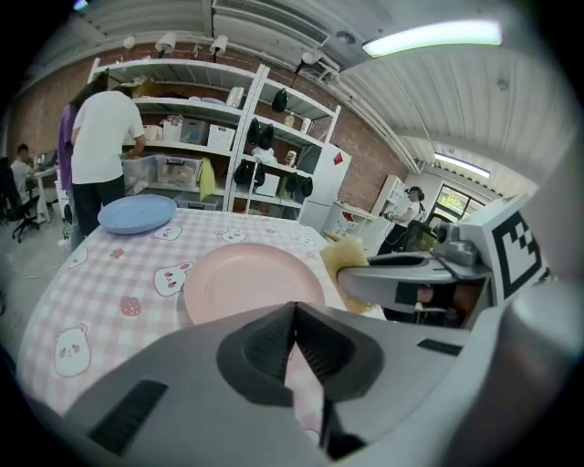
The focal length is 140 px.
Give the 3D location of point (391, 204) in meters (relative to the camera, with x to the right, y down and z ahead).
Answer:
(2.965, -0.874, 3.483)

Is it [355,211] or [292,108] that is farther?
[355,211]

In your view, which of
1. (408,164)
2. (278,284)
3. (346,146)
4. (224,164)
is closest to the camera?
(278,284)

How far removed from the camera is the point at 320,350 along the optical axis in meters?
0.072

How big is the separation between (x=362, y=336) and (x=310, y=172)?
6.319 feet

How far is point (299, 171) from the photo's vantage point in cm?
159.9

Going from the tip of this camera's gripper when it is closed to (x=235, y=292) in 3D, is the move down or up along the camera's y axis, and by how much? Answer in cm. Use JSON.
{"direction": "down", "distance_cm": 5.2}

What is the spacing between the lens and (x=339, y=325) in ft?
0.215

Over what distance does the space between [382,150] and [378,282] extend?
3.941 metres

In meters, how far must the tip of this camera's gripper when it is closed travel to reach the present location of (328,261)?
0.055

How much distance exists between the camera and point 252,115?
1079mm

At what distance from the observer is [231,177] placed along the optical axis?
1335 mm

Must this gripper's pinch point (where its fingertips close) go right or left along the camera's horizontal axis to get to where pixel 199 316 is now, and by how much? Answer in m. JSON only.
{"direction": "left", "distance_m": 0.138}

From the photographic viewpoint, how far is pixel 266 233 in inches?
18.42

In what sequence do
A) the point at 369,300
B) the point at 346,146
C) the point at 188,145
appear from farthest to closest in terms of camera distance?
the point at 346,146 → the point at 188,145 → the point at 369,300

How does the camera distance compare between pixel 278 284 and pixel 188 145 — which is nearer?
pixel 278 284

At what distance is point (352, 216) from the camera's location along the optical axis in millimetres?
2535

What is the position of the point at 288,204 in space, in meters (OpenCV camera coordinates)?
(-0.033, -0.394, 1.800)

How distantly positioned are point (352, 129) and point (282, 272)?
305.8 cm

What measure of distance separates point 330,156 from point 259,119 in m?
1.000

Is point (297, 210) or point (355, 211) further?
point (355, 211)

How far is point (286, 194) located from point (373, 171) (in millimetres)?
2506

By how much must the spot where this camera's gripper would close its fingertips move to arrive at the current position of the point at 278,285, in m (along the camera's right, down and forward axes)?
(-0.034, 0.054, 0.164)

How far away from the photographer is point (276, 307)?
0.097 metres

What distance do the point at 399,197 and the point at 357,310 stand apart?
462.2 cm

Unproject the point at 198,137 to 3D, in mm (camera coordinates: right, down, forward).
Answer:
(-906, -951, 1025)

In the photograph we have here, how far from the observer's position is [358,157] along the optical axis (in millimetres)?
2526
